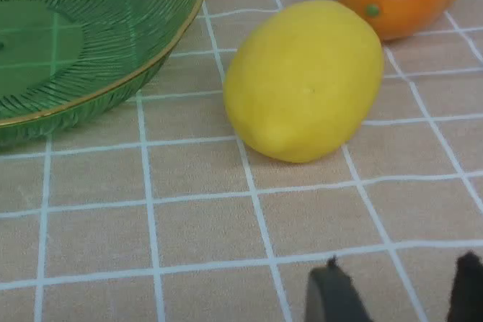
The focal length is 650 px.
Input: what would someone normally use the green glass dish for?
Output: it's normally used for holding or serving food.
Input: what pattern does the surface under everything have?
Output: a grid of pale lines on tan
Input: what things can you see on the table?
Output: a green dish, a lemon and an orange fruit
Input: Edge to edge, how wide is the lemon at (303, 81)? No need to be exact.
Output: 61 millimetres
